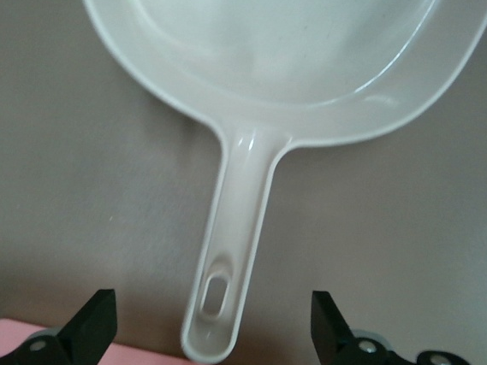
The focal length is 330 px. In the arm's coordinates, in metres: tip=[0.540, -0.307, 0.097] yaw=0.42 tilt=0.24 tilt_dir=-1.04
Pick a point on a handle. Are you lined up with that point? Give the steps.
Handle: pixel (230, 259)
Going straight down, the gripper lands at: (215, 277)
Error right in the image ~ 0.010 m
Error up in the image ~ 0.010 m
Image right, in the arm's axes = (cos(yaw), sin(yaw)) = (cos(0.42), sin(0.42)) = (0.913, 0.408)
Image up, in the arm's axes = (-sin(yaw), cos(yaw)) = (-0.408, 0.913)
Move = error right * image right + error up * image up = 0.010 * (0.913, 0.408) + 0.010 * (-0.408, 0.913) = (0.005, 0.013) m
Target = tip + move = (0.540, -0.307) + (0.005, 0.013) = (0.545, -0.294) m
Distance to move = sqrt(0.005**2 + 0.013**2) = 0.014 m
Lined up (within 0.02 m)? 0.014 < 0.02, so yes
